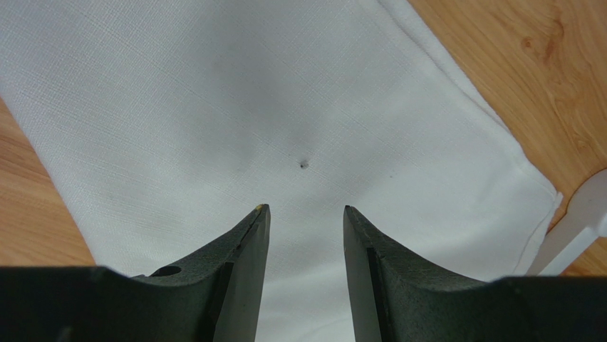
> What's the remaining forward stroke to the cloth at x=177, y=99, in cm? Round it. Write numbers in words.
four centimetres
> what's the side-to-side gap from the fingers to the cloth
[cm] Round it. Write numbers in words.
left: six centimetres
